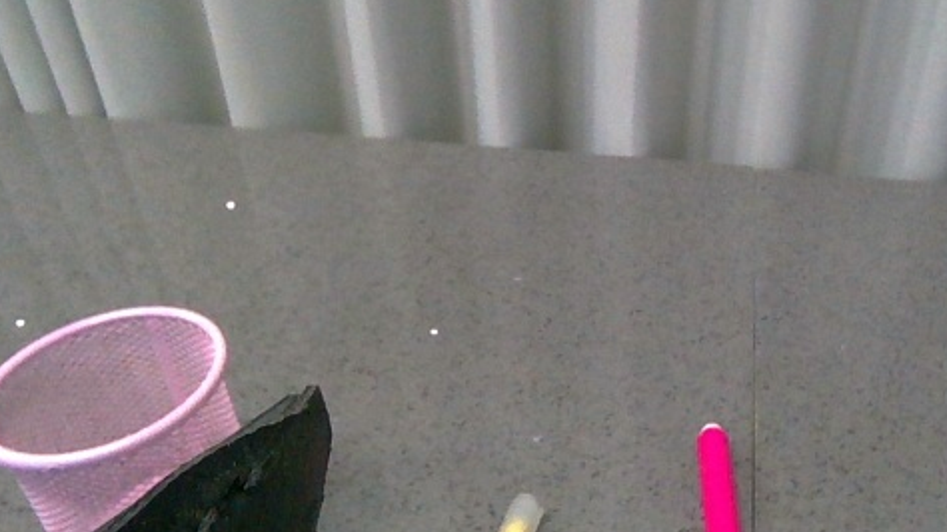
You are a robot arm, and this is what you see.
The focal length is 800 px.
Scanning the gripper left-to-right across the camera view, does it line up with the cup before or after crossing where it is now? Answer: Before.
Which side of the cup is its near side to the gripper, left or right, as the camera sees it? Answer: Right.
